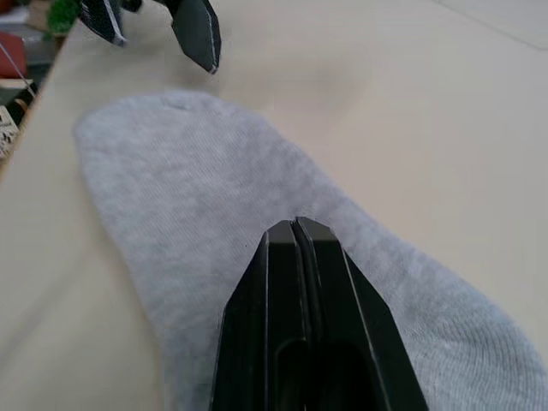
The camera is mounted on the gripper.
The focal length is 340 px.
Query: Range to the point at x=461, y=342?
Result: 8.3cm
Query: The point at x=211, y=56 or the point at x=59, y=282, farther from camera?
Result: the point at x=211, y=56
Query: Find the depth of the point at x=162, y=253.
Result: 10.0cm
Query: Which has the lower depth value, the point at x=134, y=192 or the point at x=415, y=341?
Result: the point at x=415, y=341
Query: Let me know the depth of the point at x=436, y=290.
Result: 9.0cm
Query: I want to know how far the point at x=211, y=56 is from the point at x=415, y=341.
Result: 17.0cm
